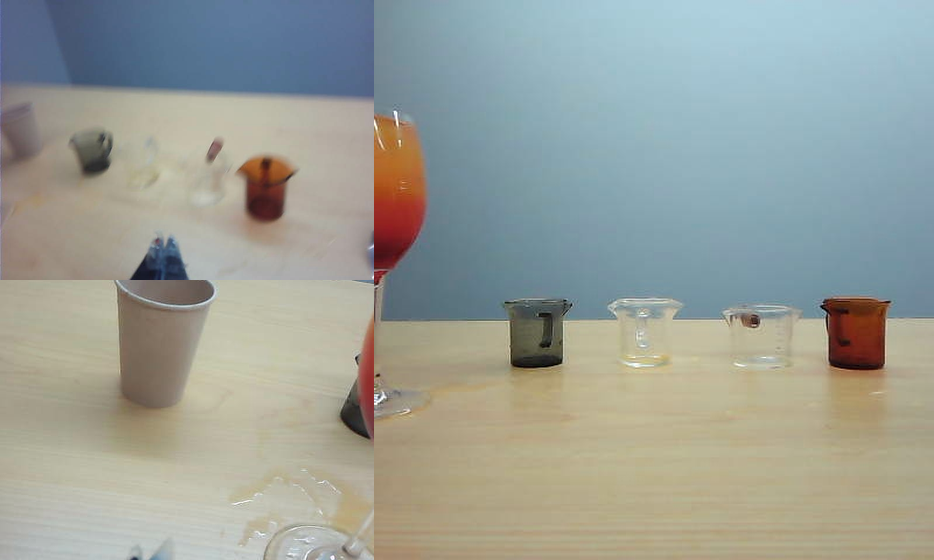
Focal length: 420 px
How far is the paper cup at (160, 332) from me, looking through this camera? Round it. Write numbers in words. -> twenty-eight centimetres
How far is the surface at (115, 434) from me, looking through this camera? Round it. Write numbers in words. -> thirty centimetres
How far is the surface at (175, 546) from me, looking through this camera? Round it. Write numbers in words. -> twenty-four centimetres
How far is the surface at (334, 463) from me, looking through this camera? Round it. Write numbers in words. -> thirty-two centimetres
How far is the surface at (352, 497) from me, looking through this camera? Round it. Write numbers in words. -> twenty-nine centimetres
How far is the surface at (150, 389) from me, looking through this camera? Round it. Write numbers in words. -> thirty-two centimetres
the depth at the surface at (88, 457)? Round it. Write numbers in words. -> twenty-eight centimetres
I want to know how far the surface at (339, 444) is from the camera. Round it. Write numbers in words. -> thirty-four centimetres
